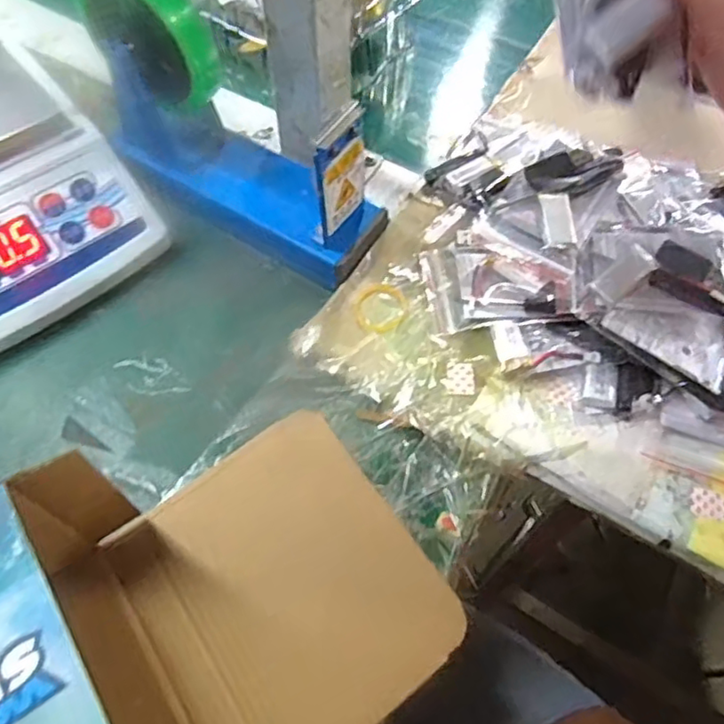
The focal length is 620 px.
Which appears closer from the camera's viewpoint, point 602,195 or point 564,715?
point 602,195

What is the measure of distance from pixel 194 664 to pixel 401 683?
9.6 centimetres

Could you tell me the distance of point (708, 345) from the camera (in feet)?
1.159

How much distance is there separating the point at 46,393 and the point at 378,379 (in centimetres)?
19.4

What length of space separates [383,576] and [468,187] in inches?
10.16

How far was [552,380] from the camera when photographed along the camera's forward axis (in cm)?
36.8

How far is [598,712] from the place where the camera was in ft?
1.525

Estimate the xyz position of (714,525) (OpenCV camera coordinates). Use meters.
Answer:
(0.188, 0.086, 0.334)

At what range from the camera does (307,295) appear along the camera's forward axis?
0.401m

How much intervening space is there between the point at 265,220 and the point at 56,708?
0.283 metres

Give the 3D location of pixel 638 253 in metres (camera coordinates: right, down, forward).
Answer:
(0.167, -0.066, 0.366)

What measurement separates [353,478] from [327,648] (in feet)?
0.262

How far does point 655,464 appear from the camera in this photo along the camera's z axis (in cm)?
34.7

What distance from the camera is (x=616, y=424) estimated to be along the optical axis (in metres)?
0.358

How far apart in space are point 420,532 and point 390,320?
0.410ft

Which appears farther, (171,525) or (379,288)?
(379,288)

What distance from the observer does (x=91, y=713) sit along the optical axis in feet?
0.667

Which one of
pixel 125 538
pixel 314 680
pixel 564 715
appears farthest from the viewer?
pixel 564 715

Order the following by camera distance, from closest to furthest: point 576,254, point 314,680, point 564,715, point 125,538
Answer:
point 314,680 → point 125,538 → point 576,254 → point 564,715

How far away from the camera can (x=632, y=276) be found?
364 millimetres

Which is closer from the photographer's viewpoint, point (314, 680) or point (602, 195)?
point (314, 680)

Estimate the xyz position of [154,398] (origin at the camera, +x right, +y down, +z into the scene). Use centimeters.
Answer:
(-12.2, 2.0, 37.5)

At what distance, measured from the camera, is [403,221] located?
42.1cm
